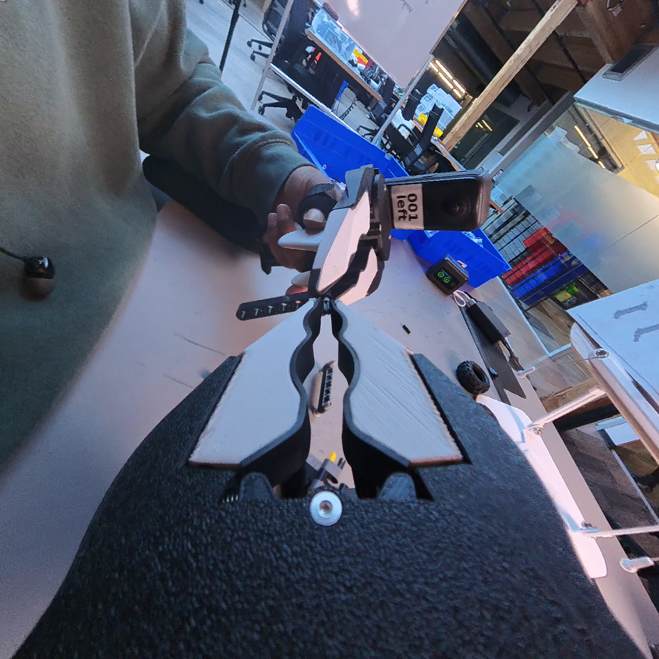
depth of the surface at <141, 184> 10.1 in
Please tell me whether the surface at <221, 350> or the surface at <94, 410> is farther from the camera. the surface at <221, 350>
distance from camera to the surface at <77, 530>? 5.4 in
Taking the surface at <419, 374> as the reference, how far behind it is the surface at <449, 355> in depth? 15.5 in
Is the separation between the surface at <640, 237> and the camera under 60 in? nope
